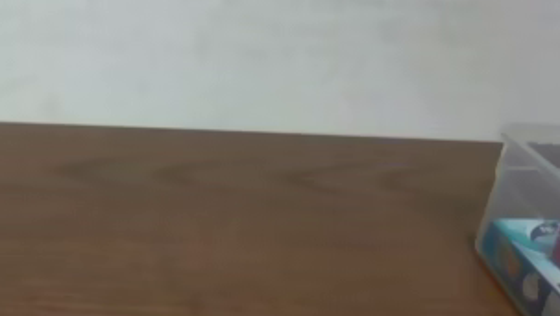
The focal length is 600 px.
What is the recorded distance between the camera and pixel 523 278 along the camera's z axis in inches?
16.80

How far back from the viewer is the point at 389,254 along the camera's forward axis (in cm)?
47.0

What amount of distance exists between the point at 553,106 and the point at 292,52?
301 mm

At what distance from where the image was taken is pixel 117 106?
1.969ft

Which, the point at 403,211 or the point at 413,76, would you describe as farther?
the point at 413,76

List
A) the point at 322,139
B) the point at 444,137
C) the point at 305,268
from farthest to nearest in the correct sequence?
the point at 444,137 → the point at 322,139 → the point at 305,268

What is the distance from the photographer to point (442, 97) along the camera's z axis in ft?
2.213

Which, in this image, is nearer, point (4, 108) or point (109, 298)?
point (109, 298)

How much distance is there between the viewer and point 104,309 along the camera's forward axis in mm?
357

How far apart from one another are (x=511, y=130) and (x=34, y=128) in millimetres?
424

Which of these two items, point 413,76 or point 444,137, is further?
point 444,137

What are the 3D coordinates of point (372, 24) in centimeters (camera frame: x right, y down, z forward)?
(8.7, -12.8, 62.1)

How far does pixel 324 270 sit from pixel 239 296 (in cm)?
7.3

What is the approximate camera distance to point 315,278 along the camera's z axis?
424 millimetres

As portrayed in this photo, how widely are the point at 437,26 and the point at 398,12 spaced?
4.5cm

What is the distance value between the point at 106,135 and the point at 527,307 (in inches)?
15.59

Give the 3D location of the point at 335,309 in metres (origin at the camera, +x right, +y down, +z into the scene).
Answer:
(0.035, 0.100, 0.397)

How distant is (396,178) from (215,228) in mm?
207

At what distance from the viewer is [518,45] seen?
0.665 meters

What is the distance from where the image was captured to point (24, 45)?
1.814ft

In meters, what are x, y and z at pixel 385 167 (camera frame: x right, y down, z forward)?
(0.100, 0.011, 0.611)

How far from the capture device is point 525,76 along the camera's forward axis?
0.684 metres

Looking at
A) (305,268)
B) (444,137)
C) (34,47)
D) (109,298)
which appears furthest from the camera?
(444,137)
